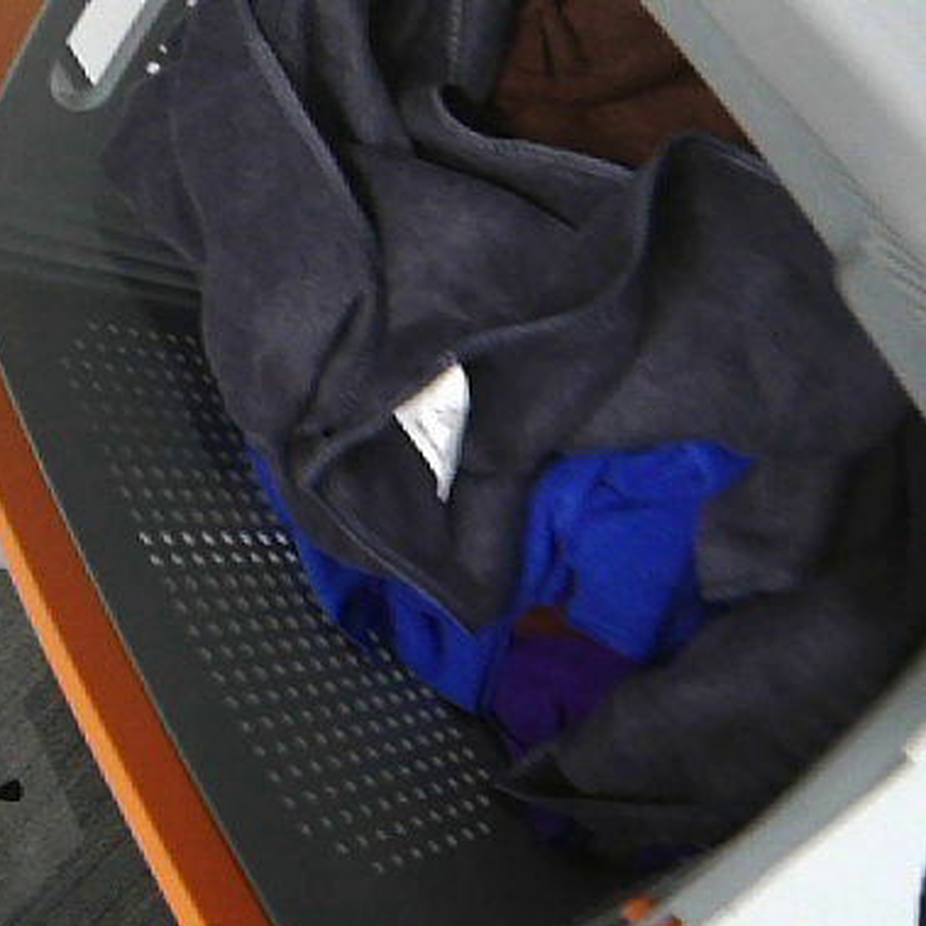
What do the fingertips have to move, sideways, up/down and forward/back, to reach the towel near (338, 221)?
a. left by 3.6 cm, then down by 2.3 cm, then forward by 34.7 cm b. right by 3.6 cm, then down by 2.3 cm, then forward by 34.7 cm c. left by 3.6 cm, then up by 2.3 cm, then forward by 34.7 cm d. right by 3.6 cm, then up by 2.3 cm, then forward by 34.7 cm
-> c.
Which direction, left or right, aligns the end effector with the grey basket near (167, 563)?
a. right b. left
-> b.
Before approaching the brown cloth near (604, 74), how far must I move horizontally and vertically to be lined up?
a. right by 6.2 cm, then up by 7.2 cm b. left by 6.2 cm, then down by 7.2 cm c. left by 6.2 cm, then up by 7.2 cm d. right by 6.2 cm, then down by 7.2 cm
-> a.
Straight-line distance, gripper fingertips to the small white label near (436, 433)?
a. 38.0 cm b. 25.8 cm c. 56.1 cm
-> b.
In a straight line, how far is the bright blue cloth near (616, 550) from the fingertips?
a. 53.1 cm b. 29.8 cm
-> b.
Along the approach direction, how far is the grey basket near (167, 563) past the fingertips?
a. 31.5 cm b. 56.3 cm
-> a.
